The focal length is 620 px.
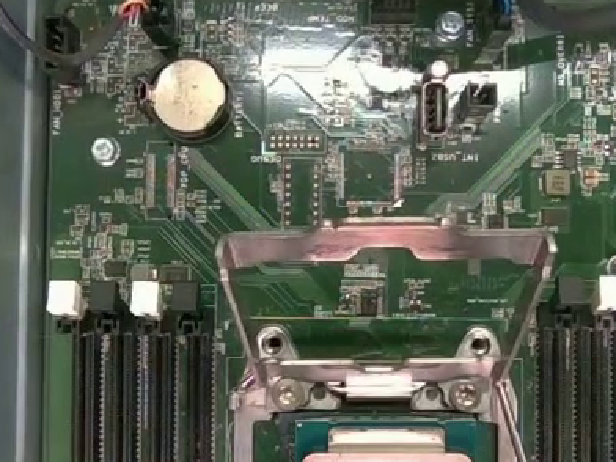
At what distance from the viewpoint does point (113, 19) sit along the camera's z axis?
16.1 centimetres

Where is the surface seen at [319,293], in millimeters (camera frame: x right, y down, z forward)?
(3, 17, 171)

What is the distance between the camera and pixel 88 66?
18.1cm

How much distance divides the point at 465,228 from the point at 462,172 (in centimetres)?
1.6

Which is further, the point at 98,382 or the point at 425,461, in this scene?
the point at 98,382

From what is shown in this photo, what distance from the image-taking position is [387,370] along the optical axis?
16.5 cm

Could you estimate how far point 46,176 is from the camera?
179 millimetres

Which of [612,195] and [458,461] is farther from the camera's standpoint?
[612,195]

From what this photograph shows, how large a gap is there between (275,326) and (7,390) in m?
0.070

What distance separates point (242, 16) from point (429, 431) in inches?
4.85

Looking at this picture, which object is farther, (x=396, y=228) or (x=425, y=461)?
(x=396, y=228)

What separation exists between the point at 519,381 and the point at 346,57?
0.102 meters

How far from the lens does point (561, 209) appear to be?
16.8 centimetres

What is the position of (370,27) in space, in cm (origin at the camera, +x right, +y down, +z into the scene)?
(1.8, -5.7, 17.6)

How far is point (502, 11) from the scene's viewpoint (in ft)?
0.511

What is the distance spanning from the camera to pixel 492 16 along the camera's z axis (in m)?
0.161

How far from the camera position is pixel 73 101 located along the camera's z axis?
18.0cm

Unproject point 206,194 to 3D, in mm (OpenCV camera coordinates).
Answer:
(-28, -10, 175)

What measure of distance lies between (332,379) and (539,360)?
5.7 centimetres

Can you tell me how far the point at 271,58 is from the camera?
0.582 feet

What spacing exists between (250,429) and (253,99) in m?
0.091
